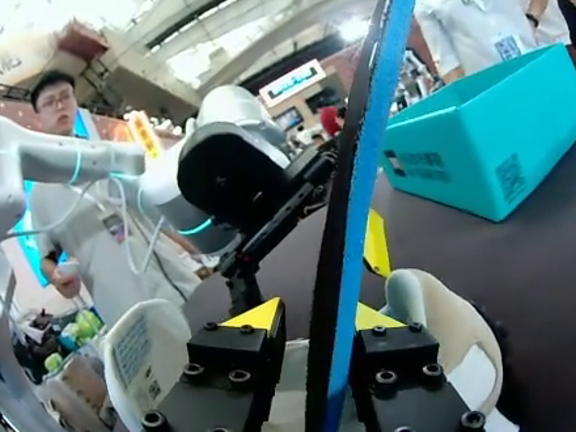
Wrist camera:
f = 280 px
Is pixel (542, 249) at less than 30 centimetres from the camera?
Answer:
Yes.
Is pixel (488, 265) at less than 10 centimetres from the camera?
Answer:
No.
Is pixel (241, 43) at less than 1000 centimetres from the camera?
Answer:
Yes.
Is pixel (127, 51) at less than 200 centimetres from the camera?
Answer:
No.
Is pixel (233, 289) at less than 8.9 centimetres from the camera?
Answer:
No.
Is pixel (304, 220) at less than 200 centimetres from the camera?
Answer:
Yes.
